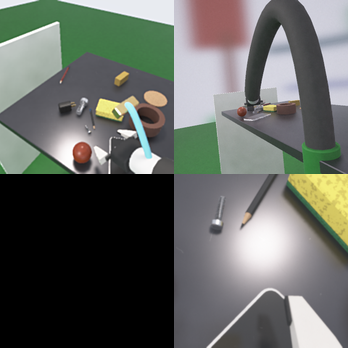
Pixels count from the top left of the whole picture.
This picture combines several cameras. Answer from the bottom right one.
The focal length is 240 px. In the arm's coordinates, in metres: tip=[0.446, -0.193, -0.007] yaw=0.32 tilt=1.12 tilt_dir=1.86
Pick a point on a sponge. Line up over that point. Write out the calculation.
Sponge: pixel (347, 207)
Going straight down, the gripper lands at: (219, 308)
Offset right in the picture ≈ 0.100 m
Offset up in the picture ≈ 0.079 m
Picture right, in the arm's axes = (cos(yaw), sin(yaw)) = (cos(0.32), sin(0.32)) = (0.949, 0.315)
Picture up, in the arm's axes = (-sin(yaw), cos(yaw)) = (-0.315, 0.949)
Move = offset right × picture right + offset up × picture up = 0.100 × (0.949, 0.315) + 0.079 × (-0.315, 0.949) = (0.070, 0.106) m
New position = tip + move = (0.446, -0.193) + (0.070, 0.106) = (0.516, -0.087) m
Length of the move = √(0.070² + 0.106²) = 0.127 m
Lined up to begin with (within 0.02 m)? 0.127 ≥ 0.02, so no
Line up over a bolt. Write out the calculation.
Bolt: pixel (218, 215)
Going straight down, the gripper lands at: (219, 308)
Offset right in the picture ≈ -0.004 m
Offset up in the picture ≈ 0.081 m
Picture right, in the arm's axes = (cos(yaw), sin(yaw)) = (cos(0.32), sin(0.32)) = (0.949, 0.315)
Picture up, in the arm's axes = (-sin(yaw), cos(yaw)) = (-0.315, 0.949)
Move = offset right × picture right + offset up × picture up = -0.004 × (0.949, 0.315) + 0.081 × (-0.315, 0.949) = (-0.029, 0.076) m
New position = tip + move = (0.446, -0.193) + (-0.029, 0.076) = (0.417, -0.117) m
Length of the move = √((-0.029)² + 0.076²) = 0.081 m
Lined up to begin with (within 0.02 m)? 0.081 ≥ 0.02, so no
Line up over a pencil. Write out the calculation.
Pencil: pixel (258, 197)
Going straight down, the gripper lands at: (219, 308)
Offset right in the picture ≈ 0.032 m
Offset up in the picture ≈ 0.101 m
Picture right, in the arm's axes = (cos(yaw), sin(yaw)) = (cos(0.32), sin(0.32)) = (0.949, 0.315)
Picture up, in the arm's axes = (-sin(yaw), cos(yaw)) = (-0.315, 0.949)
Move = offset right × picture right + offset up × picture up = 0.032 × (0.949, 0.315) + 0.101 × (-0.315, 0.949) = (-0.001, 0.106) m
New position = tip + move = (0.446, -0.193) + (-0.001, 0.106) = (0.445, -0.087) m
Length of the move = √((-0.001)² + 0.106²) = 0.106 m
Lined up to begin with (within 0.02 m)? 0.106 ≥ 0.02, so no
